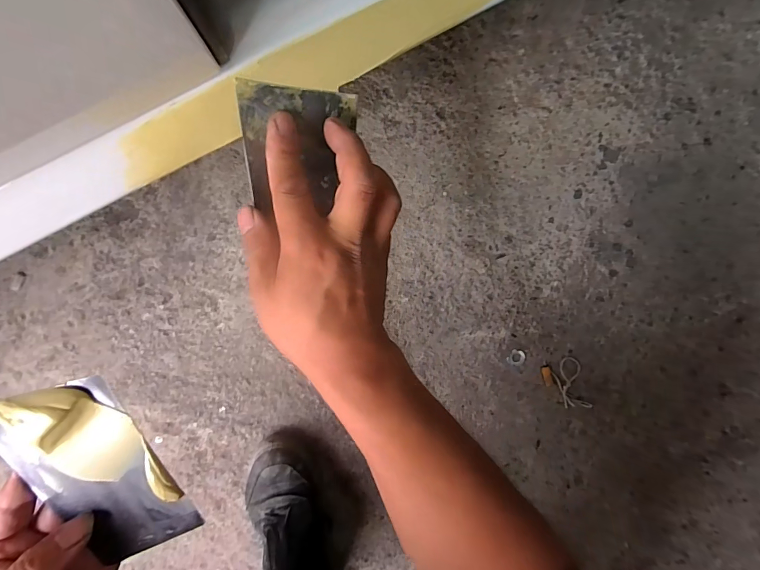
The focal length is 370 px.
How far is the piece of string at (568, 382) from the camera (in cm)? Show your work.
Edges: (567, 355), (582, 407)
Actual span: about 7.5 cm
Span in pixels = sqrt((582 - 567)^2 + (407 - 355)^2) = 54 px
Depth = focal length * actual span / span in pixels = 370 * 7.5 / 54 = 51.4 cm
